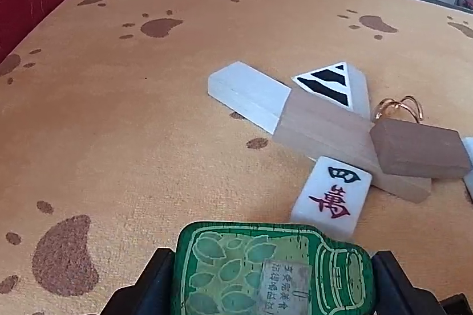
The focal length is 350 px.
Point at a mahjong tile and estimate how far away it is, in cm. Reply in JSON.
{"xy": [332, 196], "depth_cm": 15.8}
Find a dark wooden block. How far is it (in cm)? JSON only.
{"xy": [420, 150], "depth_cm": 17.1}
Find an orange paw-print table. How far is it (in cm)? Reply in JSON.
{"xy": [135, 130], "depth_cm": 20.3}
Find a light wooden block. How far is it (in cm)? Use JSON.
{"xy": [329, 133], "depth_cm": 17.4}
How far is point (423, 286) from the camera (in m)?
0.149
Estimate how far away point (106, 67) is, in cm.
25.0
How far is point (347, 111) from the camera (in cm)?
18.4
